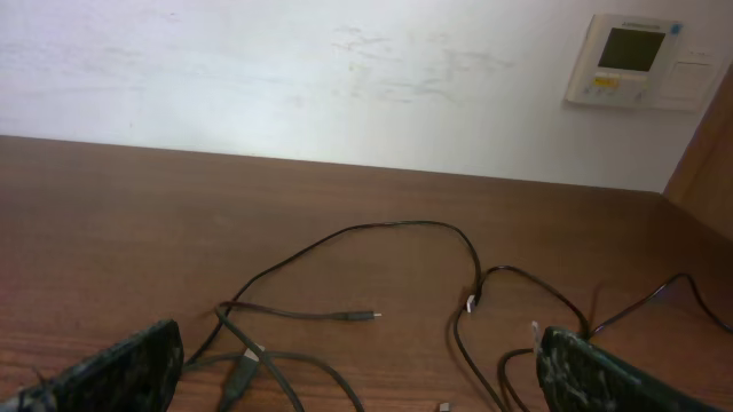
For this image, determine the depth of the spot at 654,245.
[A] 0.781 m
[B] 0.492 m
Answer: B
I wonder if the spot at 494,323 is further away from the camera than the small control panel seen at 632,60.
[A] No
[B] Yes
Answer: A
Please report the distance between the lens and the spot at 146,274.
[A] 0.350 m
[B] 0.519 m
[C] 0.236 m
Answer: A
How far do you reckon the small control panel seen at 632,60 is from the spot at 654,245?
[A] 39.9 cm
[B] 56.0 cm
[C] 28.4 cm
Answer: C
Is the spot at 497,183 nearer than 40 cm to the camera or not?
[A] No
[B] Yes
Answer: A
